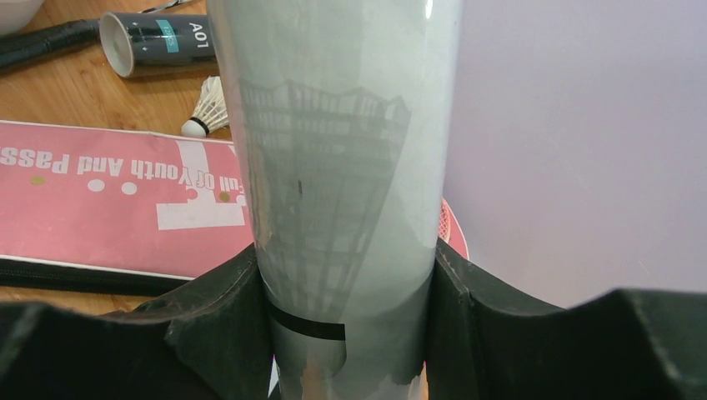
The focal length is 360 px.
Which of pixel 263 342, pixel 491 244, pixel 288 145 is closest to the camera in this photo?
pixel 288 145

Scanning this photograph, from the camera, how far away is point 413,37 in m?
0.066

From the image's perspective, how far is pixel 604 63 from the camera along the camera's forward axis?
0.488 metres

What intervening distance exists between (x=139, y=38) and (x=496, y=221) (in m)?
0.576

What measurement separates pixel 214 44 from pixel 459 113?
23.59 inches

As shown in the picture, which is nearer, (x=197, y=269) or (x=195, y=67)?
(x=197, y=269)

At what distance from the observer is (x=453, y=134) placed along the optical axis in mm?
635

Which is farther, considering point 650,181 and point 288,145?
point 650,181

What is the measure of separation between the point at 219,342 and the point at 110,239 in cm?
27.5

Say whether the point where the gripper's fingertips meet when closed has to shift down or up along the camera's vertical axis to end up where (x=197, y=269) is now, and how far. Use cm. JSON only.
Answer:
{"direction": "down", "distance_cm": 4.8}

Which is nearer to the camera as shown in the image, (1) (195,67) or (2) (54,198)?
(2) (54,198)

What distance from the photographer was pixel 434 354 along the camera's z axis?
0.107 m

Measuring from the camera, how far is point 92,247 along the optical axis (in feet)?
0.928

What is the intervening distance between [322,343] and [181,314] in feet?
0.134

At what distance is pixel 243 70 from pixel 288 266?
1.81 inches

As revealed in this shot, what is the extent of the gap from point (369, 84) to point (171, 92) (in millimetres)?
450

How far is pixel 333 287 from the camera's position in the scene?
0.285 ft

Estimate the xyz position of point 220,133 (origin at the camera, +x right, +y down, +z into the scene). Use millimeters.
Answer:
(-164, -81, 452)

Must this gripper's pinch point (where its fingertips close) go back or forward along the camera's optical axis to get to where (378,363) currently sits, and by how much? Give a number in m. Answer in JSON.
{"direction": "back", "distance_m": 0.048}

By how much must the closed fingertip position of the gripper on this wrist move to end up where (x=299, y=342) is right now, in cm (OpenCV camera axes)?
(-0.8, 2.2, -5.0)

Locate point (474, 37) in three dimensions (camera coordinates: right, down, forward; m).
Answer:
(0.204, -0.262, 0.581)

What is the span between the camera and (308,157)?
73 millimetres

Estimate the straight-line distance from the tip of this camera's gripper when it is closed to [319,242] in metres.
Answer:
0.068

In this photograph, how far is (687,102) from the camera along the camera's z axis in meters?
0.447

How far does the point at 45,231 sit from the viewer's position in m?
0.269

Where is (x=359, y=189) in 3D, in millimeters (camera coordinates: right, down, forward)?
(2, -2, 76)

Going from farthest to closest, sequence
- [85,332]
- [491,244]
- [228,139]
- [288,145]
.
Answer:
[491,244], [228,139], [288,145], [85,332]
